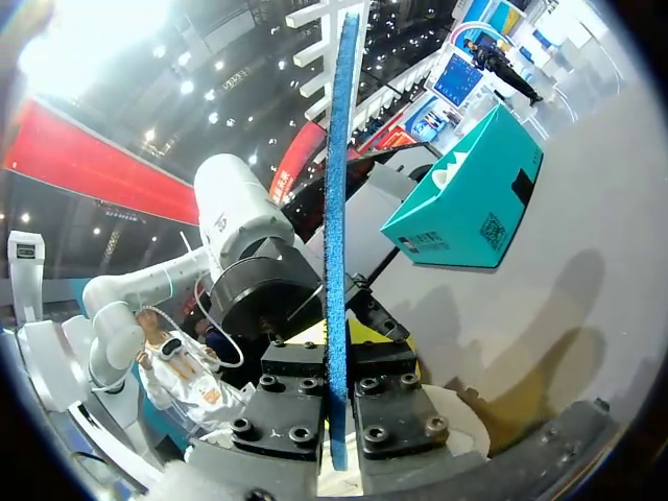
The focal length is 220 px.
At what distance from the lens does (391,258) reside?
265.1 centimetres

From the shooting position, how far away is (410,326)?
370 mm

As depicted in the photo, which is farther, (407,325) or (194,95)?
(194,95)

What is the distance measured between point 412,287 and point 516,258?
288mm

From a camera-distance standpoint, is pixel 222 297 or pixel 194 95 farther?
pixel 194 95

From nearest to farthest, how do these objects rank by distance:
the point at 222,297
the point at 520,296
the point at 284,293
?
1. the point at 222,297
2. the point at 284,293
3. the point at 520,296

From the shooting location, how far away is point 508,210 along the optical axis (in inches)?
10.49

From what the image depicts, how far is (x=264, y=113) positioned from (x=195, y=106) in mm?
2012

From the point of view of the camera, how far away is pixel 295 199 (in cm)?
266.6

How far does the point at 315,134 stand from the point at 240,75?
2925 mm

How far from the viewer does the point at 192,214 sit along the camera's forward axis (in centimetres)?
522.4

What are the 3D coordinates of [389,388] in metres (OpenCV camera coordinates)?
(0.018, 0.052, 0.063)

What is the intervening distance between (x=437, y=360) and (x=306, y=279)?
20.4 cm

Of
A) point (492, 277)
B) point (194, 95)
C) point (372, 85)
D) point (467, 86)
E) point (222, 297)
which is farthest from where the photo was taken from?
point (372, 85)

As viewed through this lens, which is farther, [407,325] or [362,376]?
[407,325]

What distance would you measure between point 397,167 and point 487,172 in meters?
2.614

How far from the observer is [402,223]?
17.25 inches

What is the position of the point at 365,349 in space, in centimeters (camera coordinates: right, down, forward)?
(1.1, 4.4, 8.1)

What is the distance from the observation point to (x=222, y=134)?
4.747 m

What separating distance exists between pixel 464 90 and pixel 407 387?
280.45 inches

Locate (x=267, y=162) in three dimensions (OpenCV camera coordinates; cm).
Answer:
(-221.4, -243.4, 638.1)

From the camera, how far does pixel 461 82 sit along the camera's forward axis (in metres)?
4.322

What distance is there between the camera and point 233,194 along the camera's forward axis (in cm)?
23.4
